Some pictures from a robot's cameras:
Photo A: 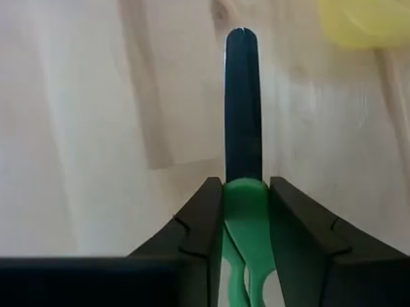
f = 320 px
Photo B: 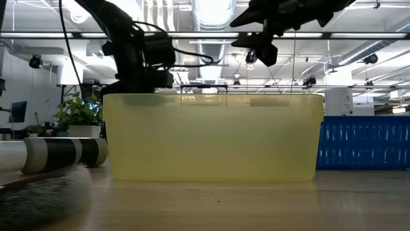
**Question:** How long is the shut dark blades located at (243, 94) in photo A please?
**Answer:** Approximately 4.6cm.

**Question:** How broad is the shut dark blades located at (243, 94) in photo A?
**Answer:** Looks like 1.1cm.

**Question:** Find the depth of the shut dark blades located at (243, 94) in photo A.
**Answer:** 9.6cm.

